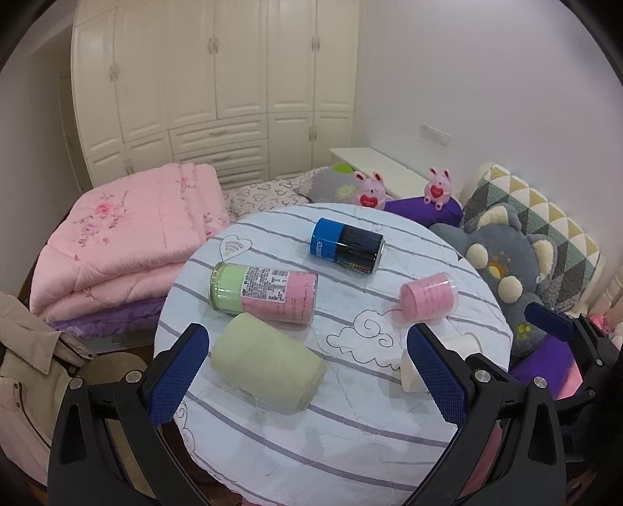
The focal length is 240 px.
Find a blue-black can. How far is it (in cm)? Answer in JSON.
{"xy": [355, 248], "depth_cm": 35.6}
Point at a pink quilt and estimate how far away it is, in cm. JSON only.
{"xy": [122, 246], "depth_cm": 64.8}
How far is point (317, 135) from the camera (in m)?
1.919
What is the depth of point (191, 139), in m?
1.537
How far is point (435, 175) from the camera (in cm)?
83.7
